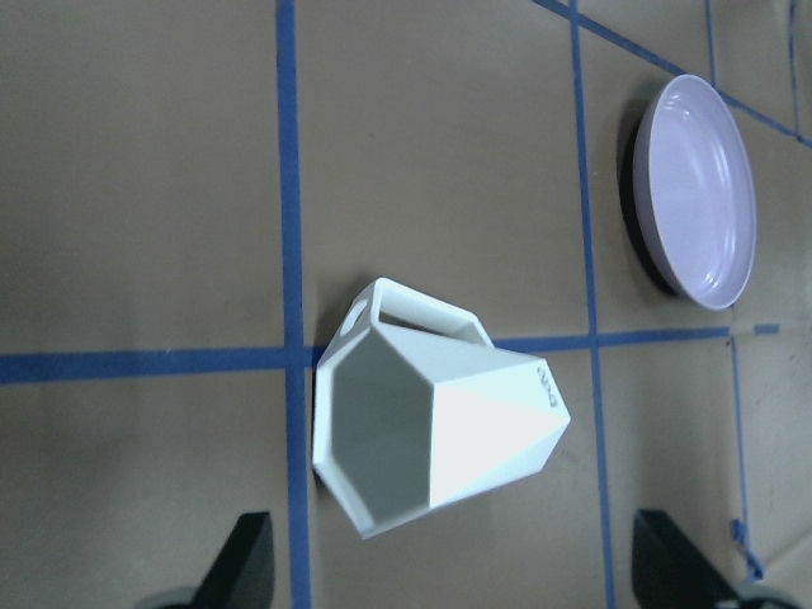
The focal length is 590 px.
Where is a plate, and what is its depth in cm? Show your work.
Position in the image: (694, 193)
Opposite edges: (671, 80), (717, 310)
Apparent span = sqrt((717 - 671)^2 + (310 - 80)^2) = 235 px
Physical span: about 19.3 cm
Distance = focal length * physical span / apparent span = 590 * 19.3 / 235 = 48.5 cm
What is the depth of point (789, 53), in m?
0.752
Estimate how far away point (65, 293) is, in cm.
20.7
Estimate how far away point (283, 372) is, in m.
0.260
